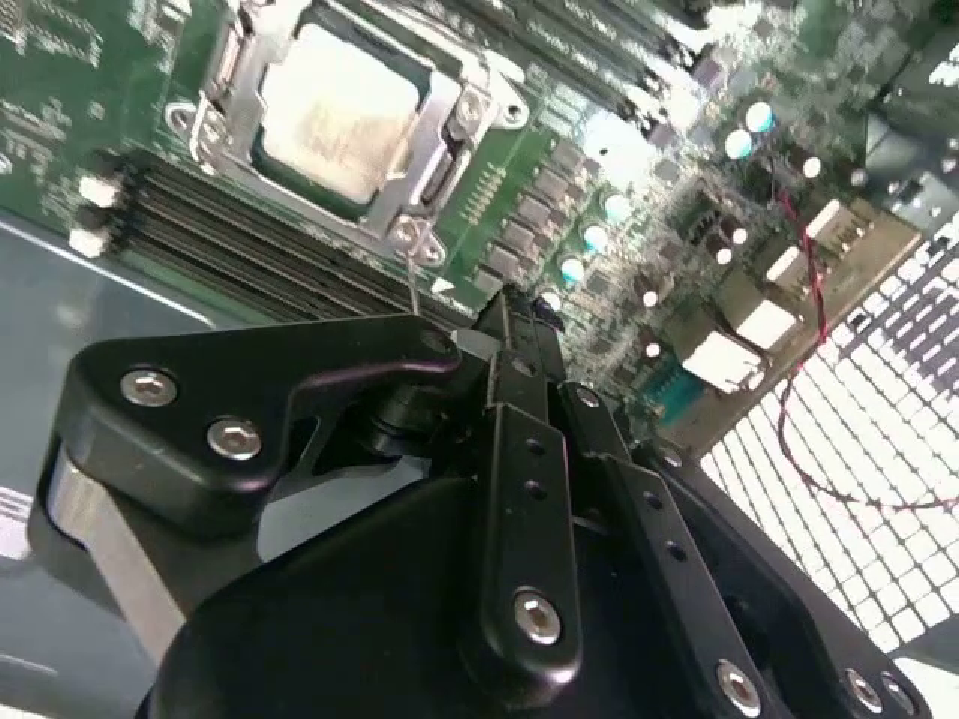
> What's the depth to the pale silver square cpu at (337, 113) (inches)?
about 7.2 inches
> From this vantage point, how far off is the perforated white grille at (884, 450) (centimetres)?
about 15.1 centimetres
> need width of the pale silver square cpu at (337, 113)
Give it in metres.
about 0.045 metres
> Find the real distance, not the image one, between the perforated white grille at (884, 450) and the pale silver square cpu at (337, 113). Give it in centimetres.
about 18.1 centimetres
